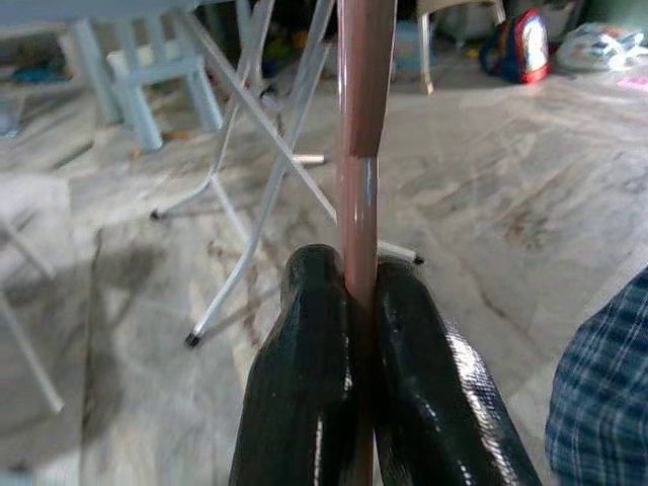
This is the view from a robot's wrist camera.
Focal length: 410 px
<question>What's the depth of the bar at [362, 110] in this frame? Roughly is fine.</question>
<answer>3 in</answer>
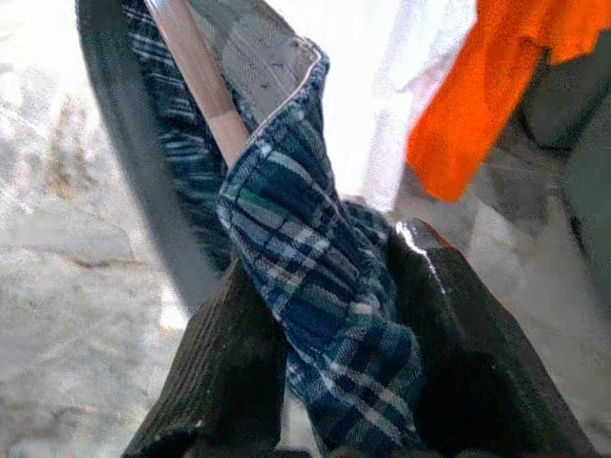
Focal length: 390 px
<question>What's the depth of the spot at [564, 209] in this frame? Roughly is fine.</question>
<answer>41 in</answer>
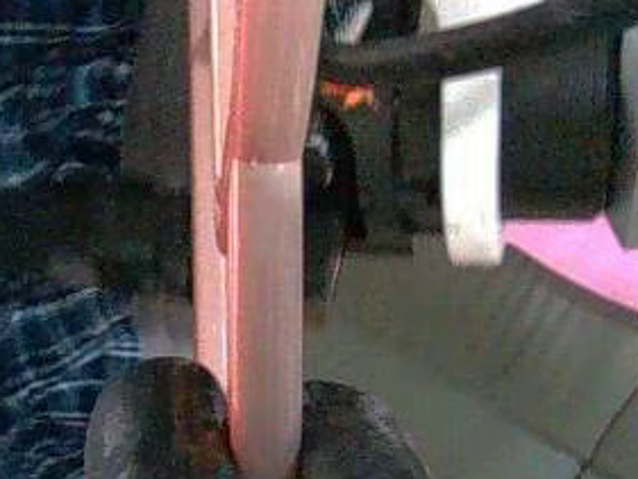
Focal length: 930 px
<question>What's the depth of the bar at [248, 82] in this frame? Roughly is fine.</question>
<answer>3 in</answer>
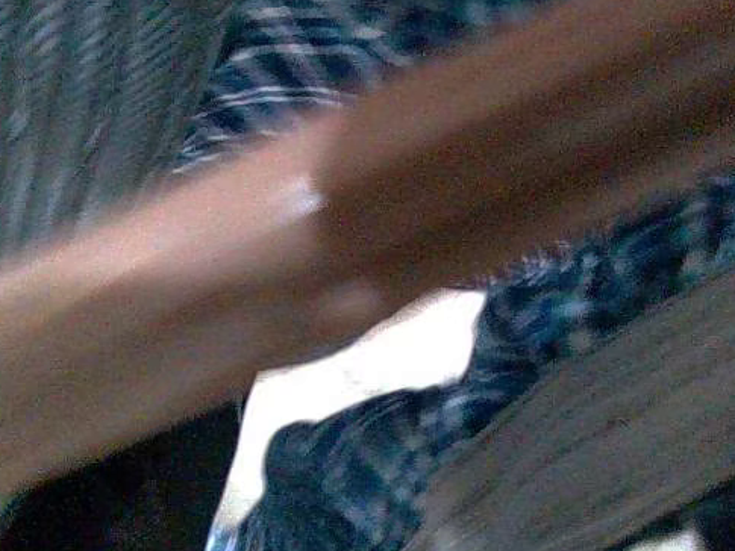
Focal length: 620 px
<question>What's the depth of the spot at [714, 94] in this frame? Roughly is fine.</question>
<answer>3 in</answer>
